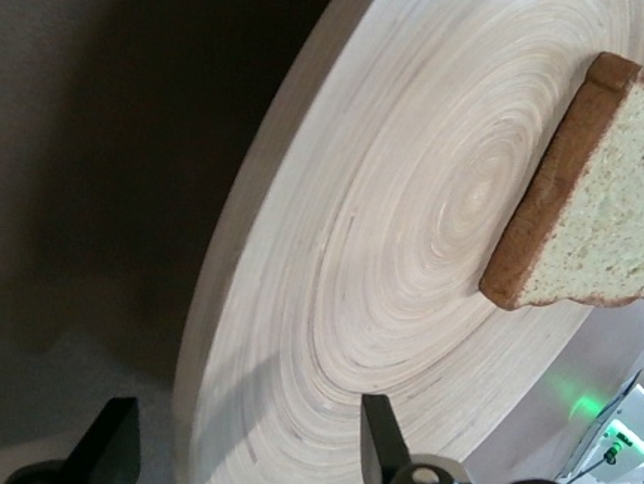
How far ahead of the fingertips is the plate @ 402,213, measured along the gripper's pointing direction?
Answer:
3 cm
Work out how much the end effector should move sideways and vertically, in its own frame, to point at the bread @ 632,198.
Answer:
right: 17 cm, up: 6 cm
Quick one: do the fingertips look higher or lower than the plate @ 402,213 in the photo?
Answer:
lower
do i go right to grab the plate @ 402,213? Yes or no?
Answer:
yes
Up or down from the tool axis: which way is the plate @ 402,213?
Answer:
up
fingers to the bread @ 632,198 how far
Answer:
20 cm
